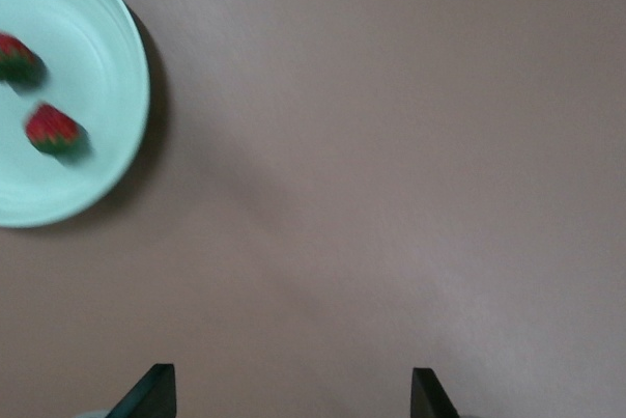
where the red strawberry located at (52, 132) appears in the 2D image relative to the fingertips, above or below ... above
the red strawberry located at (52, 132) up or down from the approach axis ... up
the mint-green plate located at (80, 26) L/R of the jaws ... left
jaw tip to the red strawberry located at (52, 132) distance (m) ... 0.243
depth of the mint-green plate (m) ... 0.285
